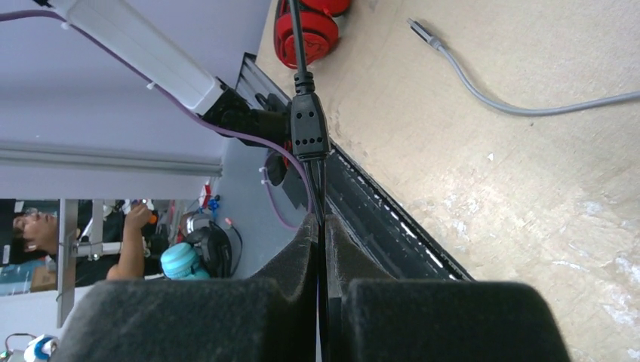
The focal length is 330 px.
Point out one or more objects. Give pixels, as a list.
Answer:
- splitter block [309,128]

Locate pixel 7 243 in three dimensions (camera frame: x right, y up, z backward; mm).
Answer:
(-933, -167, -951)

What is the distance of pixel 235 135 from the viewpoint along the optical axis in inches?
19.60

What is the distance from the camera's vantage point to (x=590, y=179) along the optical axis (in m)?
0.22

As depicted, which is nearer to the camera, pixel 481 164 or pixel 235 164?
pixel 481 164

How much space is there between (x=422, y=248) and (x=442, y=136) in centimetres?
11.6

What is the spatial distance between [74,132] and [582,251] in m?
0.87

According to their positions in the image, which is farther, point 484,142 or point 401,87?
point 401,87

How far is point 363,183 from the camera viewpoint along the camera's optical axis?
1.360 ft

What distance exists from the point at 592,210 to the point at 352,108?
11.48 inches

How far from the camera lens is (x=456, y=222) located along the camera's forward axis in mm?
308

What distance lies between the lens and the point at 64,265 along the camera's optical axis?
3.280ft

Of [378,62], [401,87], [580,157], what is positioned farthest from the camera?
[378,62]

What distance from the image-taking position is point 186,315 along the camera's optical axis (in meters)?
0.03

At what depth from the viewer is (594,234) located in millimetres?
222

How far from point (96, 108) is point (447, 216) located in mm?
726

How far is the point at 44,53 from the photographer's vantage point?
1.932ft

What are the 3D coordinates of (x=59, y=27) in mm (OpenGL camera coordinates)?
(-476, 283, -577)
